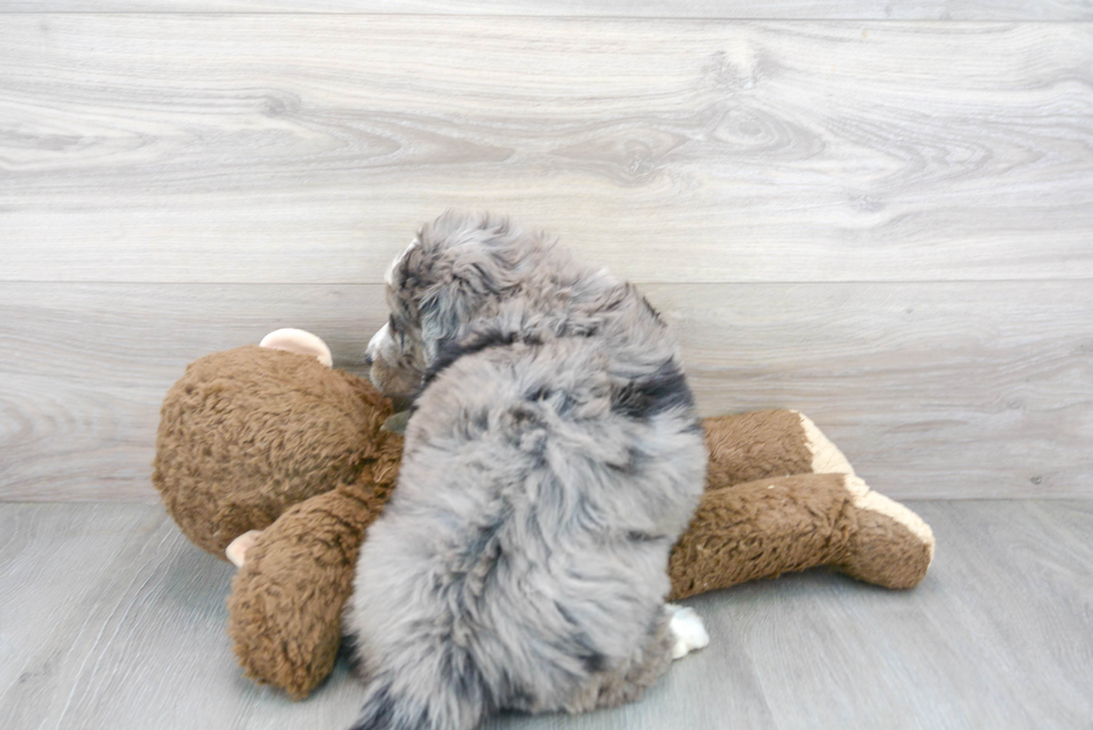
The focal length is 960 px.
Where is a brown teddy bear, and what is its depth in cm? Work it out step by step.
Position in the image: (347, 475)
Endpoints: (157, 486), (932, 536)
Size in pixels = sqrt((932 - 157)^2 + (536 - 486)^2) = 777 px
Physical size: about 55.0 cm
Distance = focal length * physical size / size in pixels = 960 * 55.0 / 777 = 68.0 cm
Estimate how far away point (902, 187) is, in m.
0.774
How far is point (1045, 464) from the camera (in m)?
0.845
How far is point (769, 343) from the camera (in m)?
0.806
